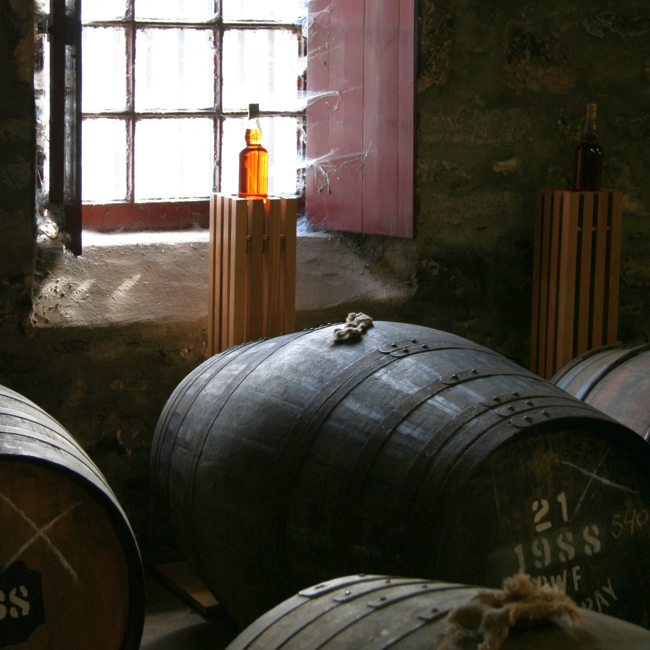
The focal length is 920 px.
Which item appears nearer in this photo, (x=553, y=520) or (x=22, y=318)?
(x=553, y=520)

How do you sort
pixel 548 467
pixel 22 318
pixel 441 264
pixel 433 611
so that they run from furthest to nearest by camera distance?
pixel 441 264, pixel 22 318, pixel 548 467, pixel 433 611

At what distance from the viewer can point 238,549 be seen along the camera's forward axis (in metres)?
1.92

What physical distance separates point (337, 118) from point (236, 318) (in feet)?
3.61

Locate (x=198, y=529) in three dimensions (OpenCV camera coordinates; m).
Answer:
(-0.28, 0.45, 2.04)

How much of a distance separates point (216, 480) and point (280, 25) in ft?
6.78

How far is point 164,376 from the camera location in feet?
9.76

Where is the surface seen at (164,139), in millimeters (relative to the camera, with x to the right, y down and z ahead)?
(-584, -677, 3340)

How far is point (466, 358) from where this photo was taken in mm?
2004

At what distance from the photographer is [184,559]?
9.91ft

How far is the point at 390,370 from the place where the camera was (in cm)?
193

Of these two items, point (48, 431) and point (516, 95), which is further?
point (516, 95)

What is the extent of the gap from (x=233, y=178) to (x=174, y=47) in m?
0.51

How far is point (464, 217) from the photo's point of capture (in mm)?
3244

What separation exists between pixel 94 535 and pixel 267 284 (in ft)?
3.53

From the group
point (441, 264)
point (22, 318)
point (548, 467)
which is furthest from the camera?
point (441, 264)

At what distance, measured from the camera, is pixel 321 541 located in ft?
5.79

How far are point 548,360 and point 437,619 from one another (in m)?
2.09

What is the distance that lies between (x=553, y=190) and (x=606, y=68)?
581 mm

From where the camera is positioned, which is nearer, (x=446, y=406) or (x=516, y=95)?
(x=446, y=406)

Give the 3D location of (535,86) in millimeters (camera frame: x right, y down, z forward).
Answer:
(748, -850, 3264)

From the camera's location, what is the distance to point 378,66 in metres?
3.19

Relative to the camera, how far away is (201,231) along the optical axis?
132 inches
